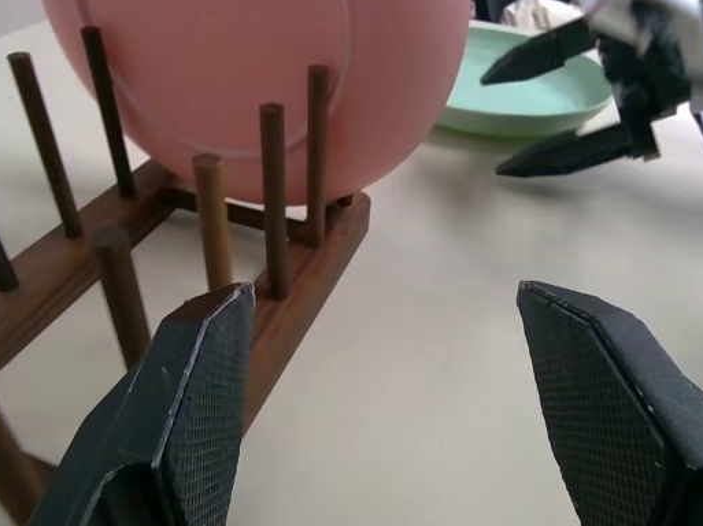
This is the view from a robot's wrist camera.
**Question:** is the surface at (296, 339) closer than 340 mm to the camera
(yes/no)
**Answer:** Yes.

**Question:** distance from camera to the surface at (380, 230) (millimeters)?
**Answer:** 285

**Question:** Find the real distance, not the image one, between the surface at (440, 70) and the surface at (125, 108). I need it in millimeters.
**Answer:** 142

